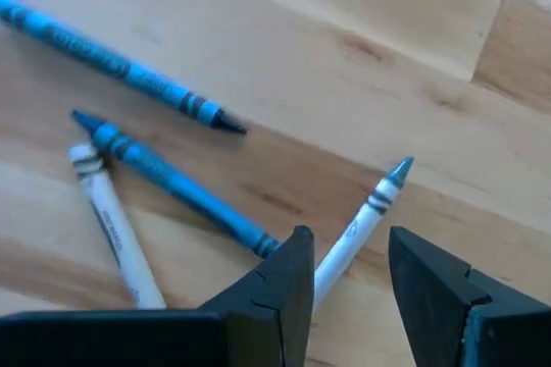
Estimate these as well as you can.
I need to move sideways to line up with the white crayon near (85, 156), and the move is nine centimetres left.
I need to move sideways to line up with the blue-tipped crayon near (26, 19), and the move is eleven centimetres left.
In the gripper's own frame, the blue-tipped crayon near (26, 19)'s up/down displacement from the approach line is seven centimetres up.
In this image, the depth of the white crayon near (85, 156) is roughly eleven centimetres.
